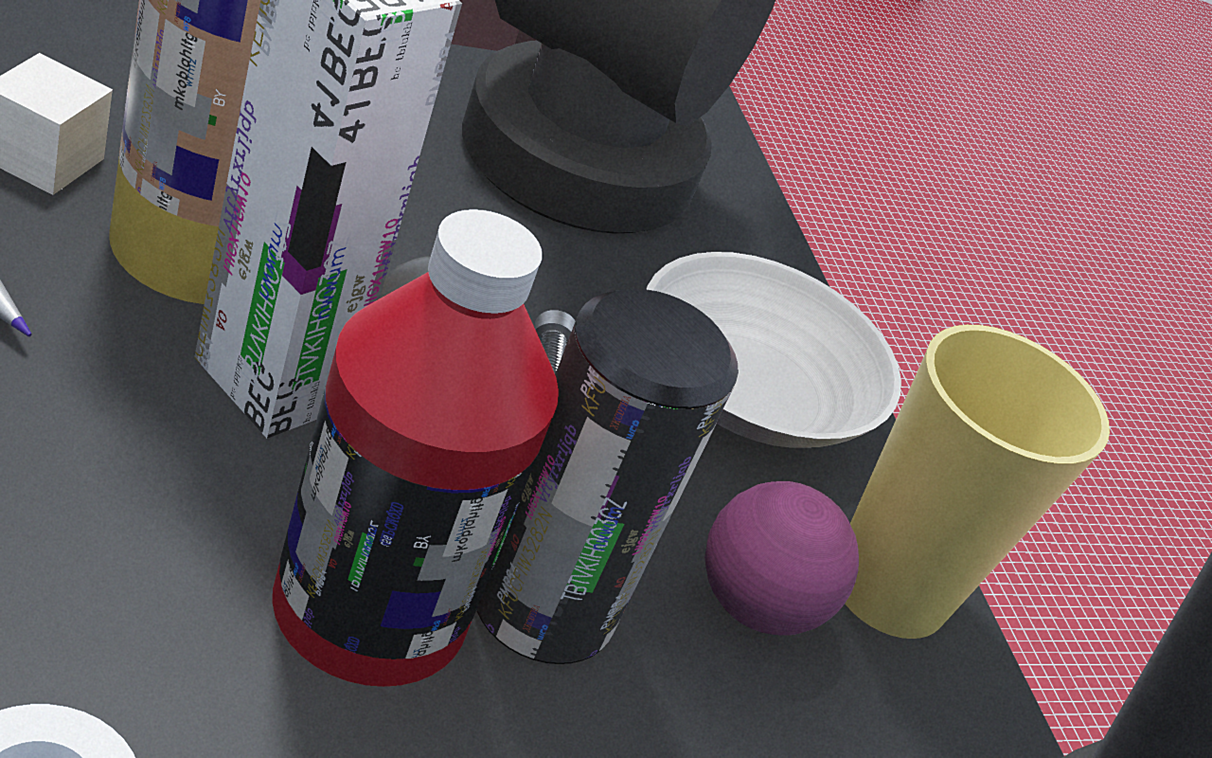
closer: the bowl @ (x=789, y=350) or the bottle @ (x=418, y=460): The bottle
measured depth of the spot at pixel (x=329, y=111): 49.4 cm
the can @ (x=607, y=471) z distance from camera: 47.9 cm
